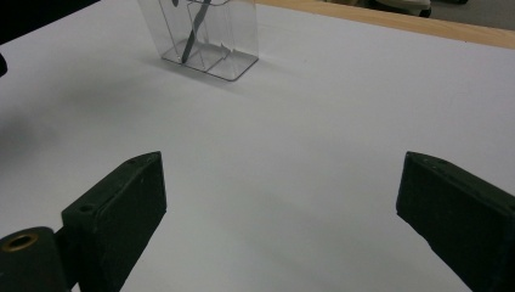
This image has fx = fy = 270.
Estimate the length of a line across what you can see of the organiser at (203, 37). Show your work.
Real span ≈ 13.4 cm
Edge pixels: (153, 40), (258, 40)
Apparent span = 258 - 153 = 105 px
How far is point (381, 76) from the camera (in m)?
0.29
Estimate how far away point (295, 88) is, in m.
0.29
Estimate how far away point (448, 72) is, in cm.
28.5
